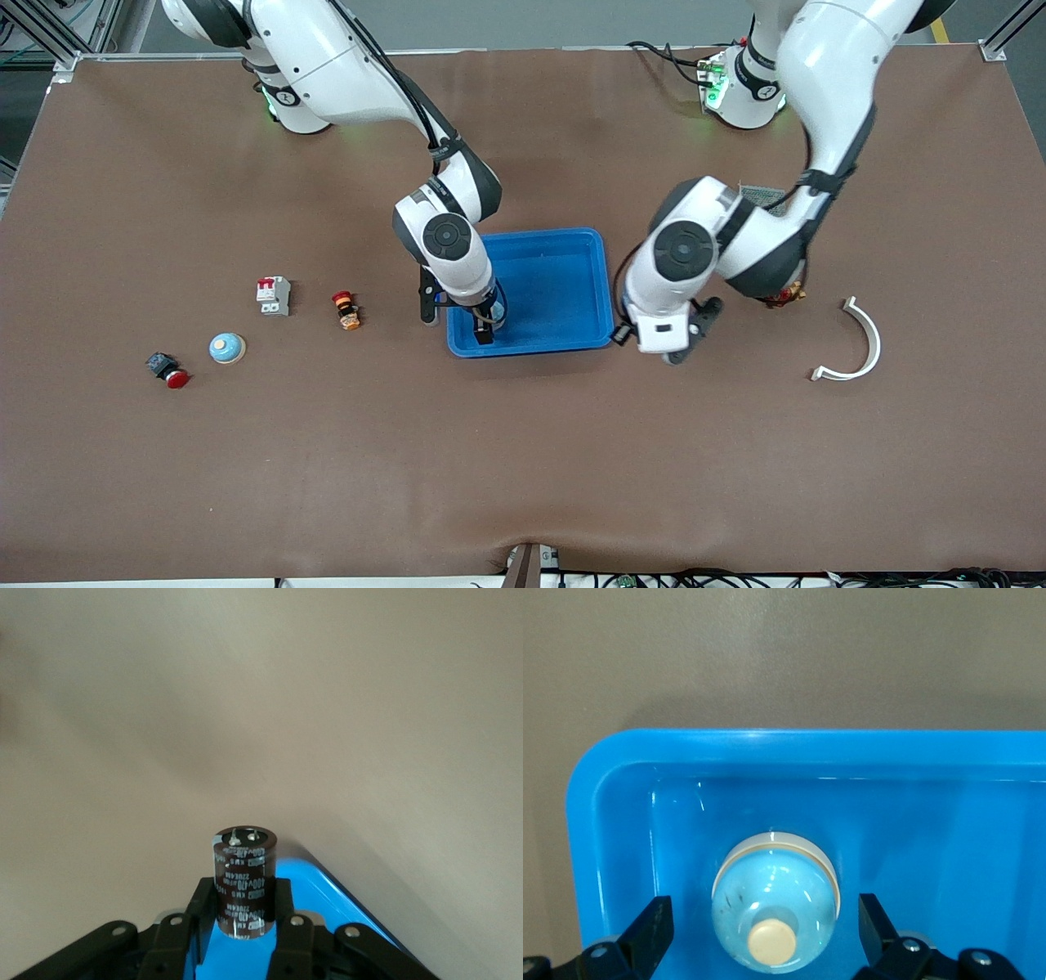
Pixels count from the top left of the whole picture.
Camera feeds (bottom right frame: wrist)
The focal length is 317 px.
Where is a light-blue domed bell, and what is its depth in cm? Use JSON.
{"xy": [774, 902], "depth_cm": 13.3}
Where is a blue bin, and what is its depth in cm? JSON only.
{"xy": [767, 755], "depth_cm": 13.0}
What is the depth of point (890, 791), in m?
0.159
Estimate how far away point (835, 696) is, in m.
0.156
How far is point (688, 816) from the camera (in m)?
0.163
